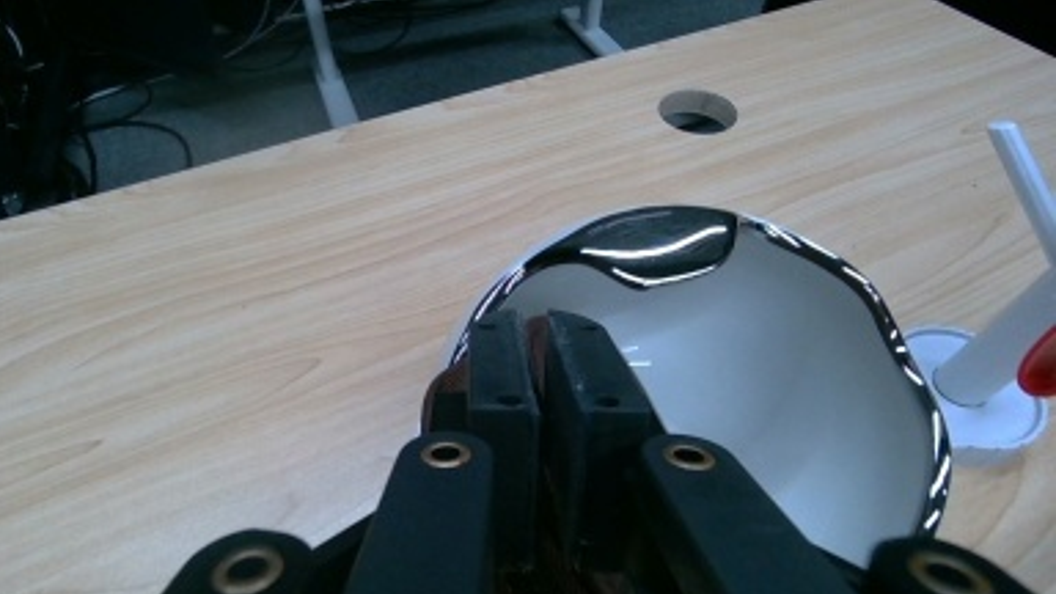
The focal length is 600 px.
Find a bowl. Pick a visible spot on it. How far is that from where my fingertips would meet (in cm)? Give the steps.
Where the fingertips would meet: at (524, 367), depth ≈ 11.4 cm
Bowl: at (754, 331), depth ≈ 19.4 cm
Ahead = object depth - fingertip depth = 19.4 - 11.4 = 8.0 cm
Right of the fingertips ≈ 8.2 cm
Down from the fingertips ≈ -0.6 cm
Total distance = √(ahead² + right² + down²) = √(8.0² + 8.2² + (-0.6)²) = 11.5 cm
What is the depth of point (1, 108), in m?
1.28
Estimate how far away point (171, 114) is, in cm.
160.3
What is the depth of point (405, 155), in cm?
37.1
